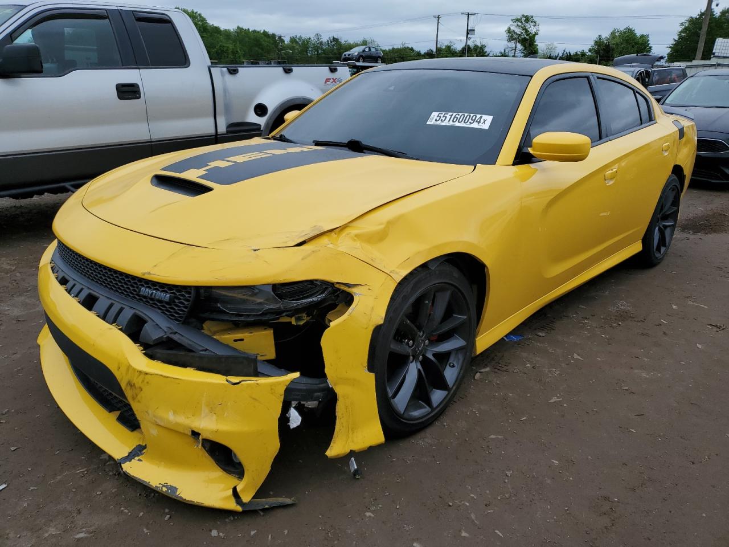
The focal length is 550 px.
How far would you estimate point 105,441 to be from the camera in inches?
82.0

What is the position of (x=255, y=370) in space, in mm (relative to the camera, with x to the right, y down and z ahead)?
(-359, 318, 1817)

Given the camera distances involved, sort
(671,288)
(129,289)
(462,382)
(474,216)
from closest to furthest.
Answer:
(129,289), (474,216), (462,382), (671,288)

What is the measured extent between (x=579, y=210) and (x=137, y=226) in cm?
237

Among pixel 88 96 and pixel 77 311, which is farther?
pixel 88 96

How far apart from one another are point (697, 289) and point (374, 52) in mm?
31388

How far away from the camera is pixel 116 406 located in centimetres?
220

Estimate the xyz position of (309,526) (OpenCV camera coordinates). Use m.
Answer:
(-0.20, 0.91, 1.99)

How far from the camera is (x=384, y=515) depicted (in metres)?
2.05

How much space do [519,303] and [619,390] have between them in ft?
2.28

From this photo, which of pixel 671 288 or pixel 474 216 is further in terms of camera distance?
pixel 671 288

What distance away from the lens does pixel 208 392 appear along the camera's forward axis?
5.82 feet

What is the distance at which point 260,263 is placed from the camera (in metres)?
1.86

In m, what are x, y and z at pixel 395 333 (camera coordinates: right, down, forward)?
(0.13, 0.24, 2.26)

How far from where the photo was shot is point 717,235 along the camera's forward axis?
5.80 m

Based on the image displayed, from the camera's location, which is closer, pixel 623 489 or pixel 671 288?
pixel 623 489

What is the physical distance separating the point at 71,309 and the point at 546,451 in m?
2.05

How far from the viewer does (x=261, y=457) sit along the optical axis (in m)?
1.89

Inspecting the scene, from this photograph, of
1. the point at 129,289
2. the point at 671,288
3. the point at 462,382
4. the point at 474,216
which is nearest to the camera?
the point at 129,289

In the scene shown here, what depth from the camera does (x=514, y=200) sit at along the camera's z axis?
2.67 meters

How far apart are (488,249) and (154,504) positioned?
174 cm

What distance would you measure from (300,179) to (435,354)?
39.3 inches

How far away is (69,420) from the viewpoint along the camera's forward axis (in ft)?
8.12
